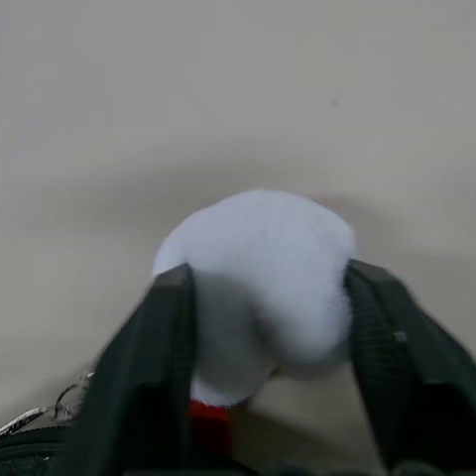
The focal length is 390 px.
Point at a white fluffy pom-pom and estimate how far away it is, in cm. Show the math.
Pixel: (262, 268)
Edge pixels: (235, 196), (290, 374)
Size in pixels = √((290 − 235)² + (374 − 196)²) = 186 px
Real size ≈ 4.4 cm
Distance = focal length × real size ÷ size in pixels = 390 × 4.4 ÷ 186 = 9.2 cm
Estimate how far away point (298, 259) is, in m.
0.085
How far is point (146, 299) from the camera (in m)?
0.074
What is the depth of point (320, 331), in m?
0.083
